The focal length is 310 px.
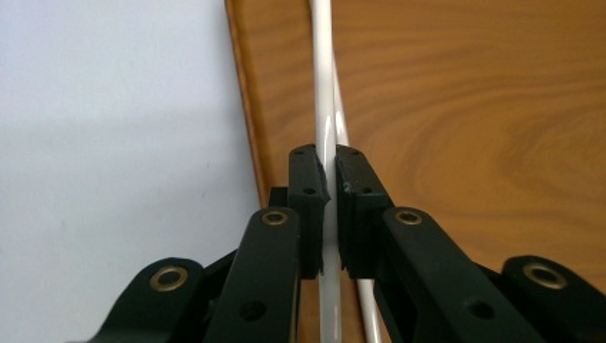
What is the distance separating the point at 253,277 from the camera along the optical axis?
0.057m

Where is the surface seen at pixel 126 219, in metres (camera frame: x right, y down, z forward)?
(-0.069, 0.019, 0.121)

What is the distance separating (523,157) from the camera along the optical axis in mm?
167

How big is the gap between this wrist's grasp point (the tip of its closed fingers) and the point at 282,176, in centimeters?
3.0

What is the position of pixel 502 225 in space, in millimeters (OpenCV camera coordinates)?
(98, 26, 151)

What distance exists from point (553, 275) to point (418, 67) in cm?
13.6

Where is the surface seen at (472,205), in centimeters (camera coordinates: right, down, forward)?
(8.3, 1.6, 15.1)

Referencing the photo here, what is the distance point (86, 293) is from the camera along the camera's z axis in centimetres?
11.1

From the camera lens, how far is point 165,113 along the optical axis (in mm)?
135

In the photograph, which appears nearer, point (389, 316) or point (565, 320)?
point (565, 320)

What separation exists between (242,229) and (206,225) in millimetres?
15

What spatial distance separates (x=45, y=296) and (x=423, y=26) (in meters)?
0.220

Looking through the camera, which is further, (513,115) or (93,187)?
(513,115)

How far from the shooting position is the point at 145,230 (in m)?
0.121

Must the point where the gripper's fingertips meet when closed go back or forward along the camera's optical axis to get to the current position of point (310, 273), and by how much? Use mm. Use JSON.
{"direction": "back", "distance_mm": 28}

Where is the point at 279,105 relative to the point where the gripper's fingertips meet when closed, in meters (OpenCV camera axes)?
(-0.021, -0.033, 0.034)

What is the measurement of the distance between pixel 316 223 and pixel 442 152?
10.4 centimetres

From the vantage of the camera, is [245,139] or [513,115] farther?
[513,115]

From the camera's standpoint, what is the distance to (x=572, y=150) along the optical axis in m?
0.176

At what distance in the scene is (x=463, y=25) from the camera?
19.0 centimetres

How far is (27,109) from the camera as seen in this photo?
122mm

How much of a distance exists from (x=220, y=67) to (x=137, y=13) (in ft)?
0.153

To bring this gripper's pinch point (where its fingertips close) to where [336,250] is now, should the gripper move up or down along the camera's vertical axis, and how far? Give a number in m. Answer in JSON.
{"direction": "down", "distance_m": 0.022}

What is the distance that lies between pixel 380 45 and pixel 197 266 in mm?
154

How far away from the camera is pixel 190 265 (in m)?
0.064

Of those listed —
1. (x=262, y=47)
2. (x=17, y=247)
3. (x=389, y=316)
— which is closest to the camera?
(x=389, y=316)

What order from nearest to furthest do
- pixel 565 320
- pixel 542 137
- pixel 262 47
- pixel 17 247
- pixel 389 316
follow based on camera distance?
1. pixel 565 320
2. pixel 389 316
3. pixel 17 247
4. pixel 262 47
5. pixel 542 137
